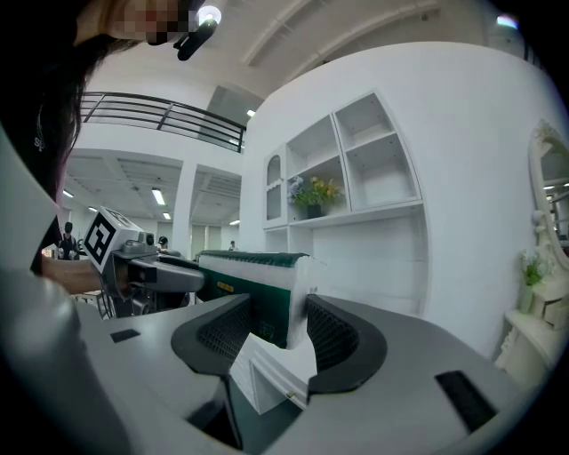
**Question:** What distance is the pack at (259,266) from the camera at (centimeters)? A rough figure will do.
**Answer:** The depth is 10 cm.

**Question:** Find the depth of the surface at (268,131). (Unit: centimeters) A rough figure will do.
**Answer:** Estimated at 178 cm.

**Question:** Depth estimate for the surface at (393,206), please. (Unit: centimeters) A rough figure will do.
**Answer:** Roughly 44 cm from the viewpoint.

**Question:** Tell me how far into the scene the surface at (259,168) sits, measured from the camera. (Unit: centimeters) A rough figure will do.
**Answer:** 187 cm or so.

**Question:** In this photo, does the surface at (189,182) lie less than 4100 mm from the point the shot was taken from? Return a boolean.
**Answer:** true

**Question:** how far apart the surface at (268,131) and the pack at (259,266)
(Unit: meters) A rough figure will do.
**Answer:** Estimated: 2.25 m.

